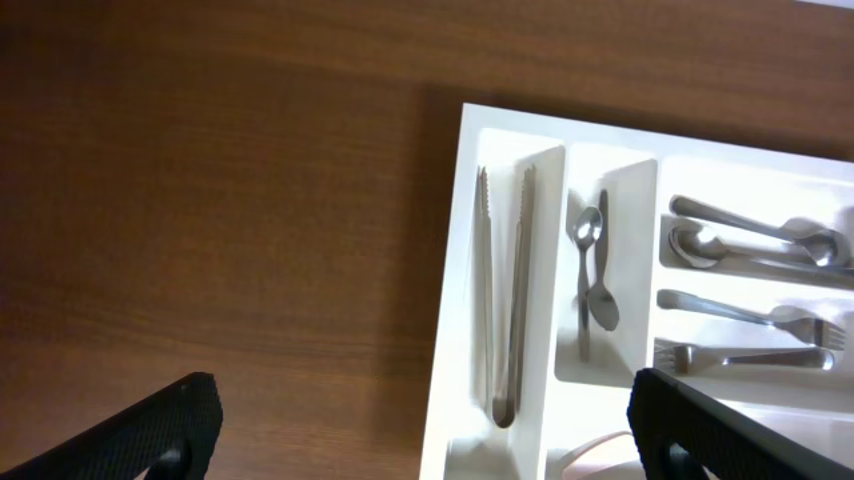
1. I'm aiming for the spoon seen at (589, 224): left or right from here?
Right
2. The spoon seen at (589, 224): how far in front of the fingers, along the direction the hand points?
30.0 centimeters
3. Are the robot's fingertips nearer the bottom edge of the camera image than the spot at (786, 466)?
No
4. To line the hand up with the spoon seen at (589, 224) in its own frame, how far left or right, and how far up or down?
Right: 15.0 centimeters / down: 9.2 centimeters
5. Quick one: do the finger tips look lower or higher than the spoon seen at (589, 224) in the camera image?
Lower
